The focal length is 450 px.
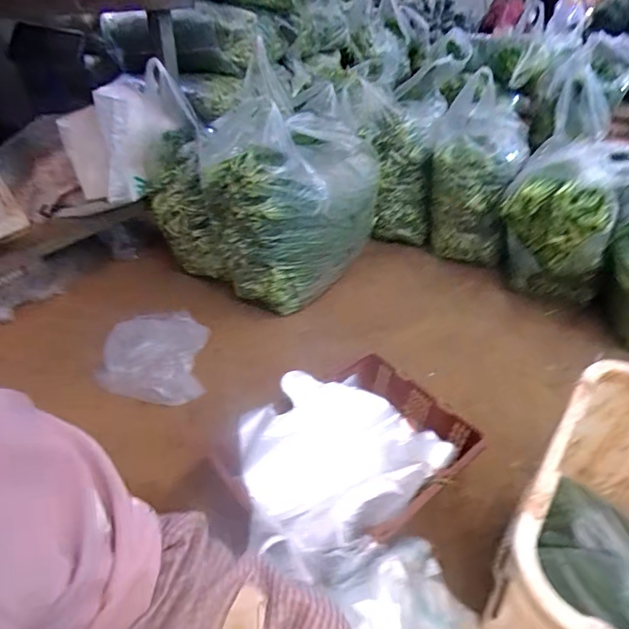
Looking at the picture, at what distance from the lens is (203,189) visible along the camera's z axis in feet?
4.088

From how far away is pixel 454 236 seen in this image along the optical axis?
153.7 centimetres

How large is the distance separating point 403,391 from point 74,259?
117.7cm

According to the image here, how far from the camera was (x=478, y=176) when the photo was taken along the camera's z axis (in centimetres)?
140.6

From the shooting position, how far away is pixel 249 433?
86.1cm

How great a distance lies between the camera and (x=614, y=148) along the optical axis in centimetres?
132.7

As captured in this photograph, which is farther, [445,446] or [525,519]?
[445,446]

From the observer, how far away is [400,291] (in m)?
1.393

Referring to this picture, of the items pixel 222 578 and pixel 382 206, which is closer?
pixel 222 578

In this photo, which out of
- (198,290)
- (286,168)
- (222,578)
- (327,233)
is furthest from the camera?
(198,290)

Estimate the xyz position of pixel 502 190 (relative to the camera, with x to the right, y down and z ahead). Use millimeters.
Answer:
(590, -390, 1408)

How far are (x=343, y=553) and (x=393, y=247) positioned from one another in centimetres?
114.9

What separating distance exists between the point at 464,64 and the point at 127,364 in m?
2.095

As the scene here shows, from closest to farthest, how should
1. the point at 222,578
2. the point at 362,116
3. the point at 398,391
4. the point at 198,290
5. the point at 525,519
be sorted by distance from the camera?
the point at 222,578, the point at 525,519, the point at 398,391, the point at 198,290, the point at 362,116

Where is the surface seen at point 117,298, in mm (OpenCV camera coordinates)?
(-633, -50, 1444)

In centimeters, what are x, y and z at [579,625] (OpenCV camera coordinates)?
(26.5, 31.1, 44.6)

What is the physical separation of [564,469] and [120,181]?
4.101 ft

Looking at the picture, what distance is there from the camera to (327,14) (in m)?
1.675

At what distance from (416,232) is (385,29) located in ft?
3.927

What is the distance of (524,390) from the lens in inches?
46.37

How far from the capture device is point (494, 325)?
52.34 inches

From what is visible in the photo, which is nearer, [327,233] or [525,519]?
[525,519]

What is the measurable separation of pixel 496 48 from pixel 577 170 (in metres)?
1.387
